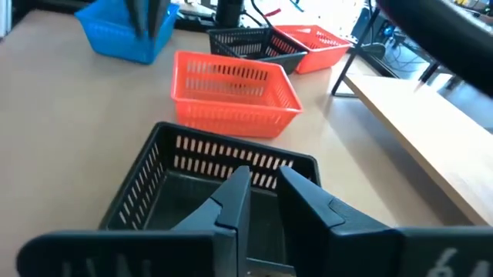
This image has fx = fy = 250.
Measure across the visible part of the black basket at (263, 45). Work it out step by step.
Real size ≈ 17.4 cm
Edge pixels: (208, 31), (302, 57)
Size in the image = √((302 − 208)² + (57 − 31)²) = 98 px
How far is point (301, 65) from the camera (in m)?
0.49
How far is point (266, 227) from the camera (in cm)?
24.5
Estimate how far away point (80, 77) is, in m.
0.34
